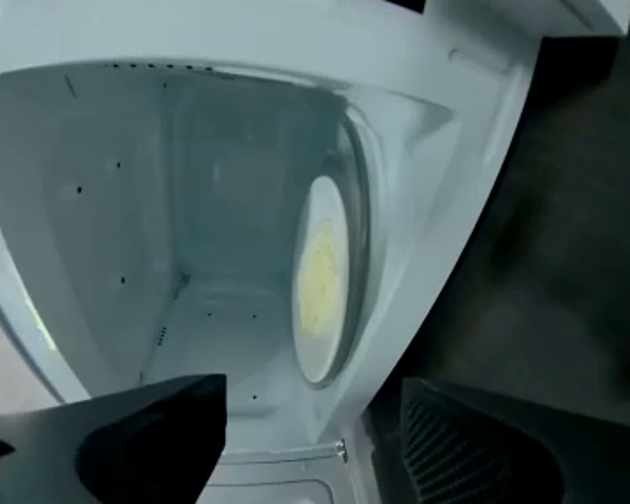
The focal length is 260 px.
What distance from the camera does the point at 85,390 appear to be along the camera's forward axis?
157 mm

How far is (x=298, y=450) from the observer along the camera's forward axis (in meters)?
0.23

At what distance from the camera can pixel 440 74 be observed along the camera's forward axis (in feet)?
0.28

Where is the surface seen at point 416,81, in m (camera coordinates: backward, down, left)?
(-0.087, -0.064, -0.038)

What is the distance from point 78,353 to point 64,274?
0.206 feet

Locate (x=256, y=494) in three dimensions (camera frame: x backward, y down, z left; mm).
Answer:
(-185, 216, 52)

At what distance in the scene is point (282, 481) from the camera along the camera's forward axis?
0.653ft

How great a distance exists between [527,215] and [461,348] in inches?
3.57

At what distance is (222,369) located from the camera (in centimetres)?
28.6

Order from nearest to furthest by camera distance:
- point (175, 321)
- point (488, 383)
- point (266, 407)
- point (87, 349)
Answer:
point (488, 383) < point (87, 349) < point (266, 407) < point (175, 321)

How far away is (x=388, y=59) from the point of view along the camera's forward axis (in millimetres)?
81

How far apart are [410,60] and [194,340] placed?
344mm

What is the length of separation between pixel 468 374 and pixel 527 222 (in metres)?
0.10

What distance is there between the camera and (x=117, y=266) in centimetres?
22.3

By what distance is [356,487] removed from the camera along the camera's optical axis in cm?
20.4

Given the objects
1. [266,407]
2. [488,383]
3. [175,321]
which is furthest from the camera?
[175,321]

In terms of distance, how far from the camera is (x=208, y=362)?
0.29 meters

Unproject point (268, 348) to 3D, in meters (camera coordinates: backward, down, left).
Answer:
(-0.326, 0.123, 0.059)

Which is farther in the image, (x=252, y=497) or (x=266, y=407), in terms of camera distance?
(x=266, y=407)

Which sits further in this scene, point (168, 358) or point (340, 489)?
point (168, 358)

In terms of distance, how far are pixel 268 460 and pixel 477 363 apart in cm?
20.6

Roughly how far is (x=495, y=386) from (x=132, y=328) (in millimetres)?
319

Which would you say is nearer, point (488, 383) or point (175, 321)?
point (488, 383)
